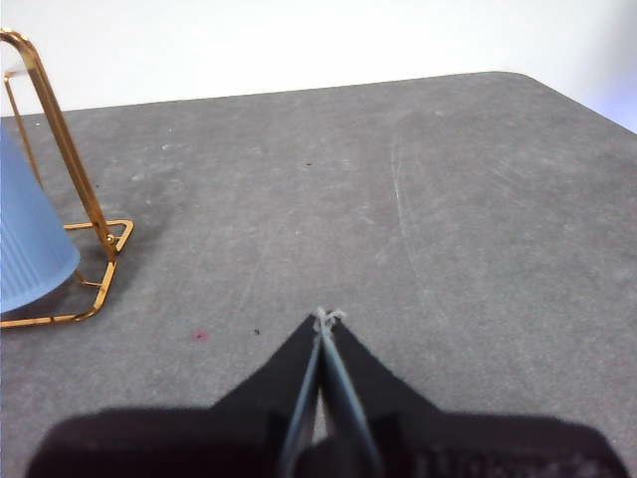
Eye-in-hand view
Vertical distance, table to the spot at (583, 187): 0.0 cm
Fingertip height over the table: 11.4 cm
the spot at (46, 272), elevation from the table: 5.1 cm
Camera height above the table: 21.1 cm
